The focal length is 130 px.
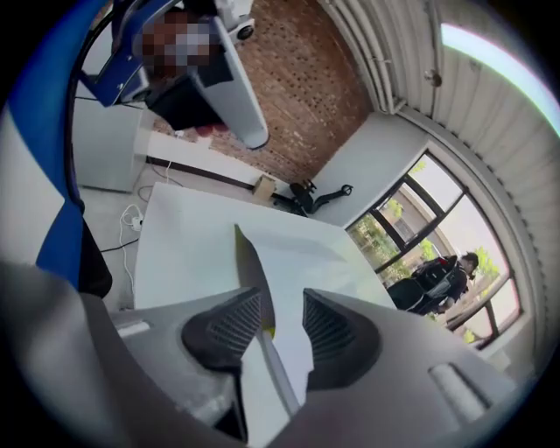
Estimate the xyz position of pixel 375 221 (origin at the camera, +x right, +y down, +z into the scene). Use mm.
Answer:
(1695, -41, 2035)

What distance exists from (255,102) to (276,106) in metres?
1.76

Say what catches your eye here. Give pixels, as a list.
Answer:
- page (249,262)

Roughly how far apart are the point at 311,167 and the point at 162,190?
2.56 metres

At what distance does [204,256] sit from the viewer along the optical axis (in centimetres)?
12.9

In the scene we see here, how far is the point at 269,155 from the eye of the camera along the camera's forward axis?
1802mm

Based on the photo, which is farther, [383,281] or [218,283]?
[383,281]

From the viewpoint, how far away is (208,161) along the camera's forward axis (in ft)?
4.88

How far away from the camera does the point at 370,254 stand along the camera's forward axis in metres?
2.05

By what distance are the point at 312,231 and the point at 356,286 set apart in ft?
0.68

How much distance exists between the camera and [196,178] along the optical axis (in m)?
1.51

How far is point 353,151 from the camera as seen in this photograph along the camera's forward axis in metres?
2.07

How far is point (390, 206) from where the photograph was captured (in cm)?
187.3

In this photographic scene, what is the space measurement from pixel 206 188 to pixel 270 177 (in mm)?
1046

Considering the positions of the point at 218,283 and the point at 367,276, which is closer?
the point at 218,283

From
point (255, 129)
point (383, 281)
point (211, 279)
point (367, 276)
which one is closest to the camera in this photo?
point (255, 129)

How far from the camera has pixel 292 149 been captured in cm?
186.9

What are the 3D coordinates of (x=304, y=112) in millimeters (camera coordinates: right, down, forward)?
(317, -1506, 1437)
